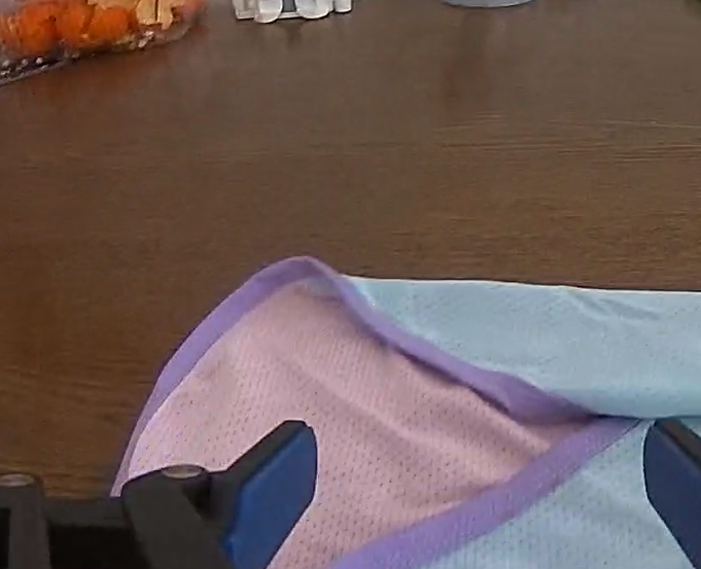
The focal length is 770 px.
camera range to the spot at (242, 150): 42 centimetres
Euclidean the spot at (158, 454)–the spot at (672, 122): 33 centimetres
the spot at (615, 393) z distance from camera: 22 centimetres
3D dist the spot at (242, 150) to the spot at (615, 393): 27 centimetres
